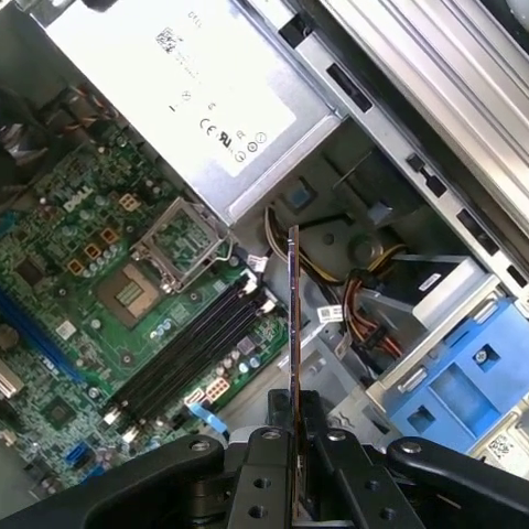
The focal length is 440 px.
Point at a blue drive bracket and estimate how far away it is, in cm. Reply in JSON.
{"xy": [492, 360], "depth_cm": 21.3}
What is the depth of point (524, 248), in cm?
20.6
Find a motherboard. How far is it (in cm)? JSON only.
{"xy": [105, 320], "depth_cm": 35.4}
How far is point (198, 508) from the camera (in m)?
0.10
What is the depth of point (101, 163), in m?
0.35
